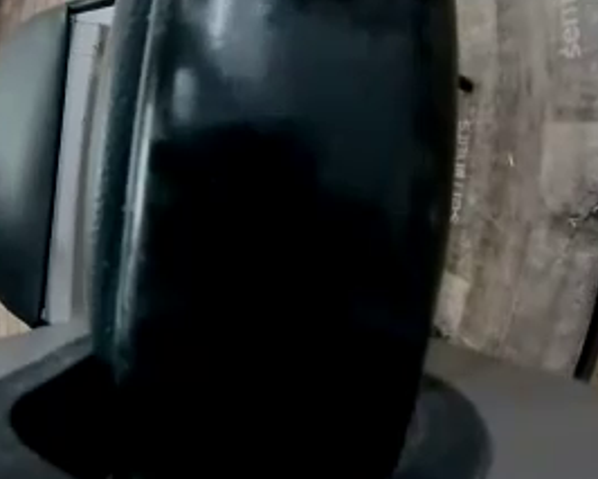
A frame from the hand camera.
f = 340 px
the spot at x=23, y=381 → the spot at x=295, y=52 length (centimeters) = 11
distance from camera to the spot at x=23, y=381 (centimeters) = 7
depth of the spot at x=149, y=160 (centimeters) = 7
